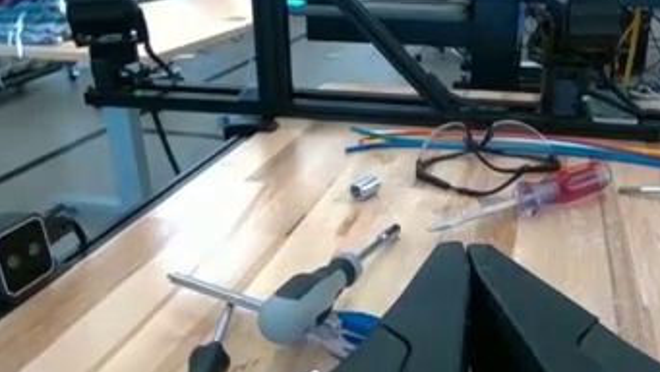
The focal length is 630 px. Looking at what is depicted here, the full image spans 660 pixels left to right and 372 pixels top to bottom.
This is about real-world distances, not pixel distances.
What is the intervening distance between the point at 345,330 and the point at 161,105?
0.603 metres

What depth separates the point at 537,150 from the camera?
2.176 feet

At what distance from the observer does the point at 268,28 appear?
2.554 ft

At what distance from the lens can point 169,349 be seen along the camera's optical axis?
392mm

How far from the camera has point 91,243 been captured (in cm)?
52.6

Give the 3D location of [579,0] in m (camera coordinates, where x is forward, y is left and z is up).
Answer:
(0.644, -0.269, 0.199)

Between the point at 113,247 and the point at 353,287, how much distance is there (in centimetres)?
20.2

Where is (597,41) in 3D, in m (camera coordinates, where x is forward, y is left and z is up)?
(0.672, -0.301, 0.163)

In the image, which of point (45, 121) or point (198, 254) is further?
point (45, 121)

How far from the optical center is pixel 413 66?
2.484 ft

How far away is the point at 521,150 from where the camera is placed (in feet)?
2.183

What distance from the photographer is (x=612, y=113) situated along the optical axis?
0.735 meters

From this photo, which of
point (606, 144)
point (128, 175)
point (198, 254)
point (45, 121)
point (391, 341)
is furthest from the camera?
point (45, 121)

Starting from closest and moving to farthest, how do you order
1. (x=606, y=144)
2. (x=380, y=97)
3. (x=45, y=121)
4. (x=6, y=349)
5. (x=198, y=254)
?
1. (x=6, y=349)
2. (x=198, y=254)
3. (x=606, y=144)
4. (x=380, y=97)
5. (x=45, y=121)

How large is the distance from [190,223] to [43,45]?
164.1 cm

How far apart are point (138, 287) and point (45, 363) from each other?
84 mm

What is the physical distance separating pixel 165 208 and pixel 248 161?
0.124m

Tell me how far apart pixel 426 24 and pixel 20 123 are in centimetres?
310.5

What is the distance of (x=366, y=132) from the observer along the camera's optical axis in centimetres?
74.9

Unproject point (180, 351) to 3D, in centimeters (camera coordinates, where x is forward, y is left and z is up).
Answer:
(39.1, 8.7, -9.9)

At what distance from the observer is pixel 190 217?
561 millimetres

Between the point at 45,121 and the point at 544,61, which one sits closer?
the point at 544,61

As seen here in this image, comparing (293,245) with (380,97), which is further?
(380,97)
